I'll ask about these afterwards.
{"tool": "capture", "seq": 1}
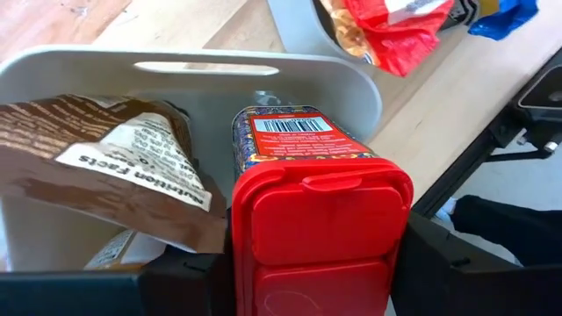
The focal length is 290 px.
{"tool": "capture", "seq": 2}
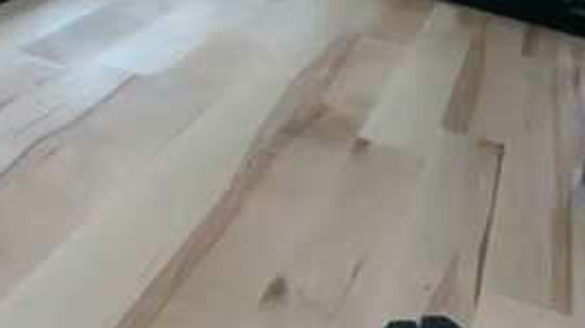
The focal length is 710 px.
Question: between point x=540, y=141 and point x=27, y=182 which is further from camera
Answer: point x=540, y=141

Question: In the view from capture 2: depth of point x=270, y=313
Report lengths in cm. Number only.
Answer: 28.6

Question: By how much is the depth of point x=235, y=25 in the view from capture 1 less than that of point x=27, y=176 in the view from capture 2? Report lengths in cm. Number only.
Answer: 17.3

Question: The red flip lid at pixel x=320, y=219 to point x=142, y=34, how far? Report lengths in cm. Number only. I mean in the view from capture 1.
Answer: 15.9

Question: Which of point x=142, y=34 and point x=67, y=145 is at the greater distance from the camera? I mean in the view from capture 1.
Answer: point x=142, y=34

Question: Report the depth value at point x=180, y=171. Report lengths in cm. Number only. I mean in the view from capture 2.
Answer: 36.9

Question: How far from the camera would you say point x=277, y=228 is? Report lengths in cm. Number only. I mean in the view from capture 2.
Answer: 33.7

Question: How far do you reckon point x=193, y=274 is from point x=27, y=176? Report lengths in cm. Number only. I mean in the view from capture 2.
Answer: 10.3

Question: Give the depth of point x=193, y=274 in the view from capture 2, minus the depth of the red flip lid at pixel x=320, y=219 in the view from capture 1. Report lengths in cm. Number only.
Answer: 23.4

